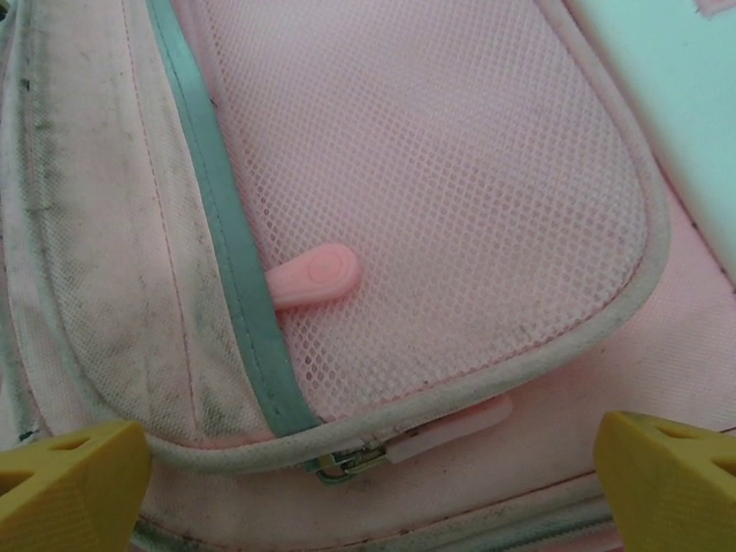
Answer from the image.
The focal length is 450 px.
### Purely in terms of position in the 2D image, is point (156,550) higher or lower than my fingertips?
lower

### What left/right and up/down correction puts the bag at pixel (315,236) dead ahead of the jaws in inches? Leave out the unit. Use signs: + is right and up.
[-0.5, +1.3]

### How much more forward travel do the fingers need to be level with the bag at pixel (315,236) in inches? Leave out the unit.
1.3

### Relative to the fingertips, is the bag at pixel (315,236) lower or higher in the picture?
higher

